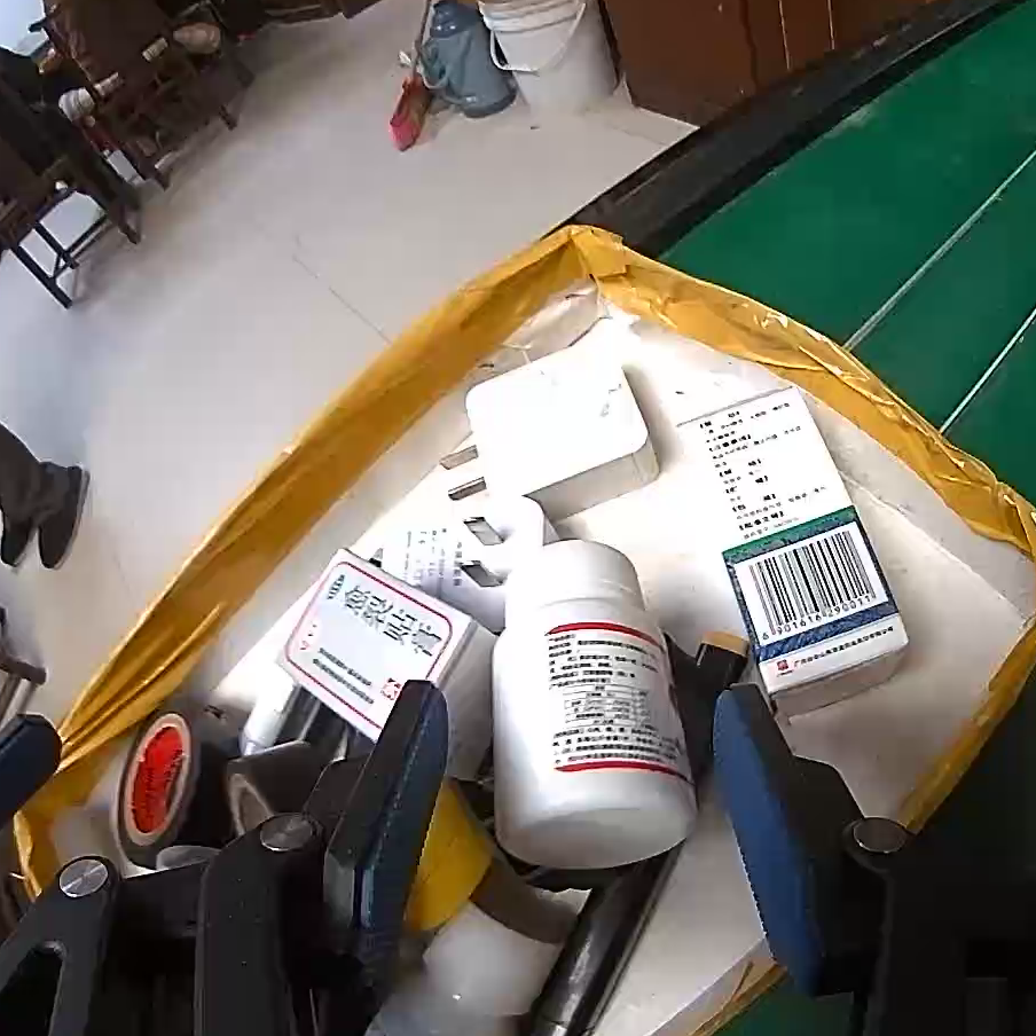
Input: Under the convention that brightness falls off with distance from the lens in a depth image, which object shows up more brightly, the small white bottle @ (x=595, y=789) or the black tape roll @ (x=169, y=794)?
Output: the small white bottle
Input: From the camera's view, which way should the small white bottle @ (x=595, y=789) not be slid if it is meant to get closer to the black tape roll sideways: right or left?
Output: right
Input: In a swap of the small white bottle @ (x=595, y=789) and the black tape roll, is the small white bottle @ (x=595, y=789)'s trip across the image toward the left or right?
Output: left
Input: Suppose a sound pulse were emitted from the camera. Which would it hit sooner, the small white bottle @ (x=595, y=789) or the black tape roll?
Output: the small white bottle
